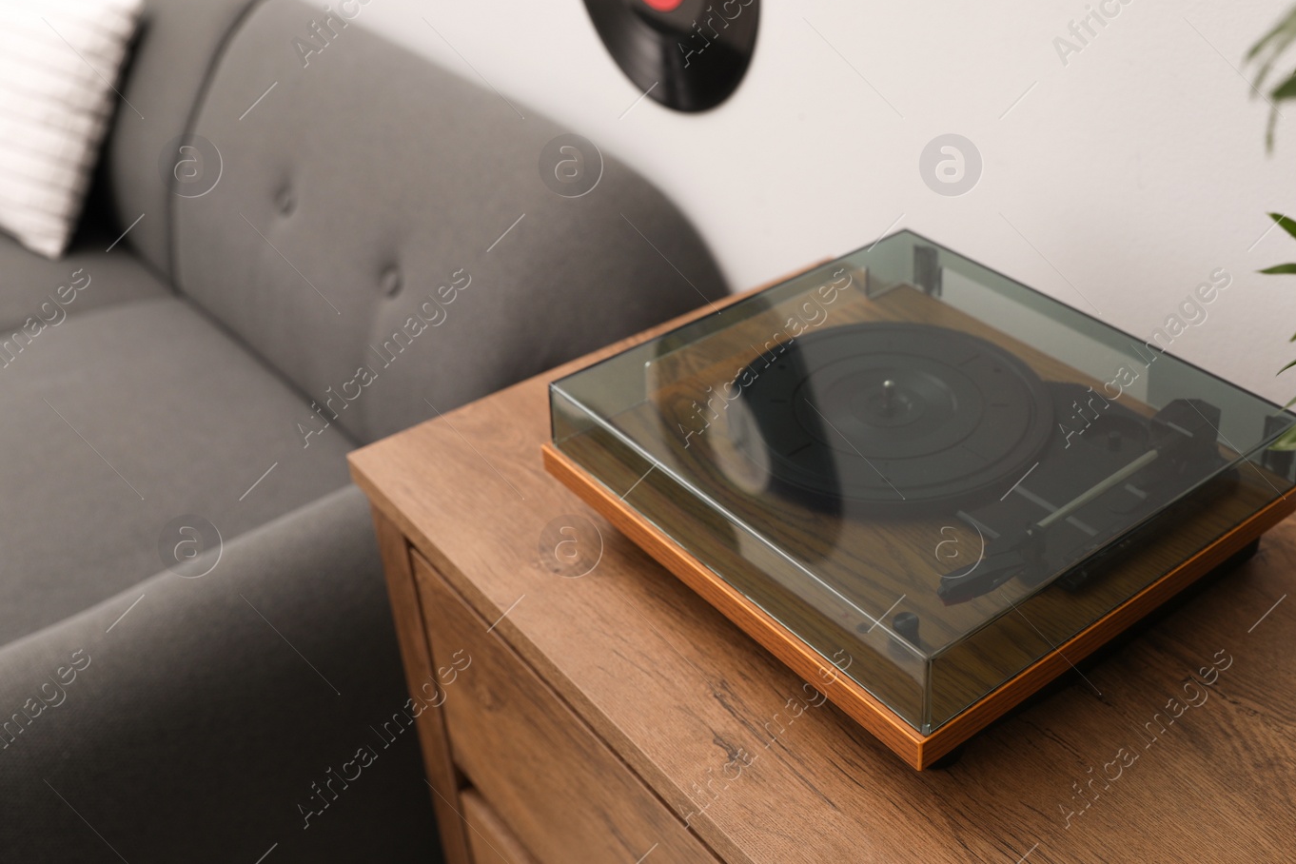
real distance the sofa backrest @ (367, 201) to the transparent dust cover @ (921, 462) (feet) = 3
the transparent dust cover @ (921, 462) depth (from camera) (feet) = 3
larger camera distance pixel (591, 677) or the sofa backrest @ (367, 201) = sofa backrest @ (367, 201)
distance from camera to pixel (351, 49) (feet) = 6
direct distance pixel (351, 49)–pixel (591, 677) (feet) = 4
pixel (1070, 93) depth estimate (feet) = 4
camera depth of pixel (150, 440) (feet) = 6
